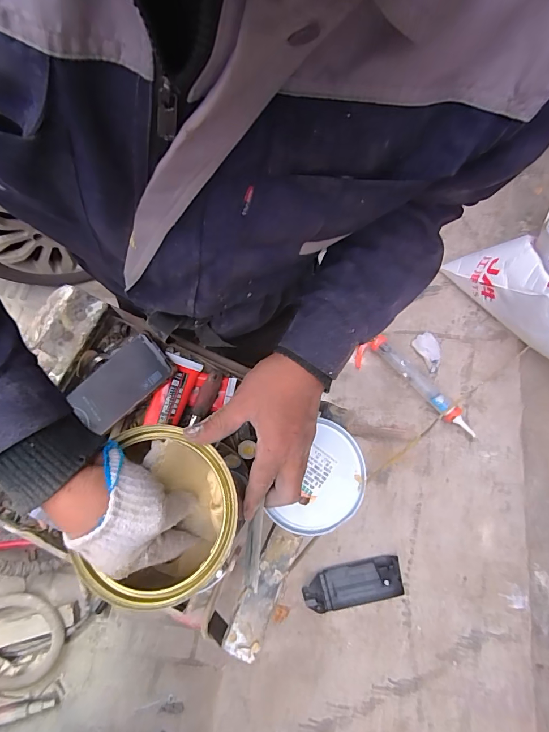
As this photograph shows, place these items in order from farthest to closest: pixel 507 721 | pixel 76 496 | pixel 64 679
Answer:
1. pixel 64 679
2. pixel 507 721
3. pixel 76 496

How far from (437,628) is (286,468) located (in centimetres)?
112.4

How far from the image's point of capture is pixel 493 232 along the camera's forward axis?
1.55m

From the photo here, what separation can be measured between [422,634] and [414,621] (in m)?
0.04

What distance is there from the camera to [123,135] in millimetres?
200

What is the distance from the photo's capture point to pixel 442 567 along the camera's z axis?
1169mm

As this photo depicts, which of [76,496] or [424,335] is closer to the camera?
[76,496]

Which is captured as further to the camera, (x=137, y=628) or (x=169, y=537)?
(x=137, y=628)

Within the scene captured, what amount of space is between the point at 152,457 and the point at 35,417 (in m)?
0.11

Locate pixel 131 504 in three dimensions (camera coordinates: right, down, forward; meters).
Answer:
(-0.111, 0.108, 0.292)

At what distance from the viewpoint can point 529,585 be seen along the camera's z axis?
112.5cm

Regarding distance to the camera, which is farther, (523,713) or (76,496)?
(523,713)

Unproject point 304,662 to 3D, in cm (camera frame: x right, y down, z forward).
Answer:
(8.9, 88.8, 112.5)

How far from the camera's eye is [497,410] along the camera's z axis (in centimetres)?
130.0

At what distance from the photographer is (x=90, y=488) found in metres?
0.28

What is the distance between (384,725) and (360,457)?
106.8 centimetres

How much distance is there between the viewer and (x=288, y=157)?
199 mm

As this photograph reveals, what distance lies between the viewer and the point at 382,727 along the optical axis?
3.502ft

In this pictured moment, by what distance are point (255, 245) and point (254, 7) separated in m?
0.15

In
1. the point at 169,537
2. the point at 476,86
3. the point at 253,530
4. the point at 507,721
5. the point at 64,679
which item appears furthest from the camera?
the point at 64,679

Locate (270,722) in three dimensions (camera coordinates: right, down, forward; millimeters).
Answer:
(-13, 1057, 1114)

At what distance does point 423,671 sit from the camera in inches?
43.18

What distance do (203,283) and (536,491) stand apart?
4.447 ft
